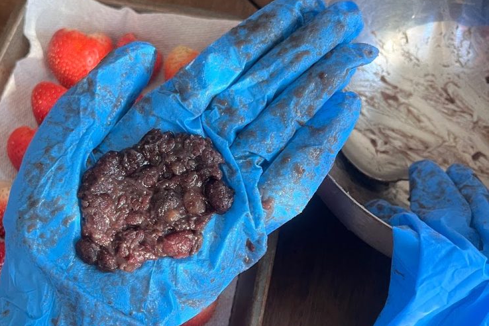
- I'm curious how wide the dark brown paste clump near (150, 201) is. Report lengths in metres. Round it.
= 0.06
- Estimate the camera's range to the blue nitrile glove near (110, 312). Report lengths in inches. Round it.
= 14
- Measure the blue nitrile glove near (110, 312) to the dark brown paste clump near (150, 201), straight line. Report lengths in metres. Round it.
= 0.06
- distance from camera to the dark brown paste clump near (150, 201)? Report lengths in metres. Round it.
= 0.36
